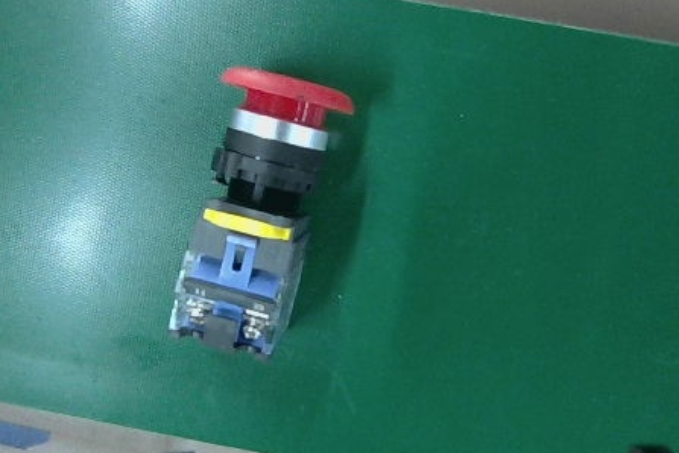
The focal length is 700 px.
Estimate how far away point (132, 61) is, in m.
0.223
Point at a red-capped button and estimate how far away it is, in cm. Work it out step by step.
Pixel: (277, 95)
Edge pixels: (281, 117), (292, 78)
Apparent size = sqrt((292 - 281)^2 + (117 - 78)^2) = 41 px
True size: about 1.2 cm
Distance from the camera = focal length * true size / apparent size = 700 * 1.2 / 41 = 20.5 cm
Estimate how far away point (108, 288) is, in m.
0.225
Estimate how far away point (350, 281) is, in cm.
22.1
